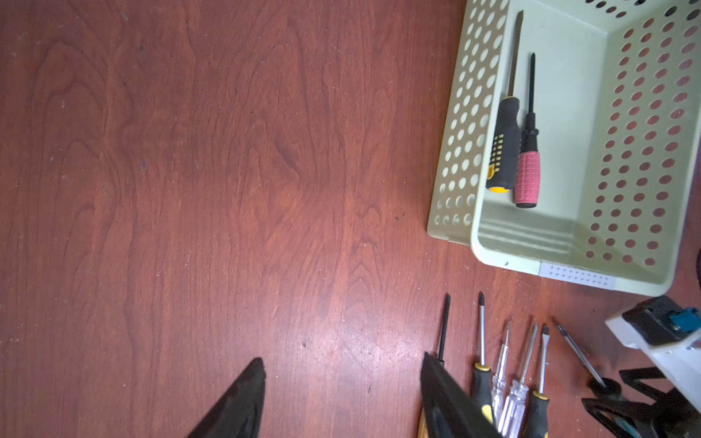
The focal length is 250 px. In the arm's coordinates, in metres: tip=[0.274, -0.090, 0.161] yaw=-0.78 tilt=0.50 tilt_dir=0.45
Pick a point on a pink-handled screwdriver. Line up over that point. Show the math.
Pink-handled screwdriver: at (527, 193)
Spot straight below the gripper: (315, 280)
Gap right in the image ≈ 0.225 m
Gap up in the image ≈ 0.082 m
Image right, in the arm's axes = (cos(yaw), sin(yaw)) = (cos(-0.78), sin(-0.78)) = (0.711, -0.703)
Image up, in the arm's axes = (-sin(yaw), cos(yaw)) = (0.703, 0.711)
Move = gap right × image right + gap up × image up = 0.225 × (0.711, -0.703) + 0.082 × (0.703, 0.711) = (0.218, -0.100) m
Goal = tip + move = (0.274, -0.090) + (0.218, -0.100) = (0.492, -0.190) m
Distance to move = √(0.218² + (-0.100)²) = 0.240 m
Already lined up (within 0.02 m)? 0.240 ≥ 0.02, so no
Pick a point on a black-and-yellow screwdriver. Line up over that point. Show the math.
Black-and-yellow screwdriver: at (536, 420)
Spot straight below the gripper: (315, 280)
Gap right in the image ≈ 0.254 m
Gap up in the image ≈ -0.160 m
Image right, in the arm's axes = (cos(yaw), sin(yaw)) = (cos(-0.78), sin(-0.78)) = (0.711, -0.703)
Image up, in the arm's axes = (-sin(yaw), cos(yaw)) = (0.703, 0.711)
Move = gap right × image right + gap up × image up = 0.254 × (0.711, -0.703) + (-0.160) × (0.703, 0.711) = (0.068, -0.292) m
Goal = tip + move = (0.274, -0.090) + (0.068, -0.292) = (0.342, -0.382) m
Distance to move = √(0.068² + (-0.292)²) = 0.300 m
Already lined up (within 0.02 m)? 0.300 ≥ 0.02, so no
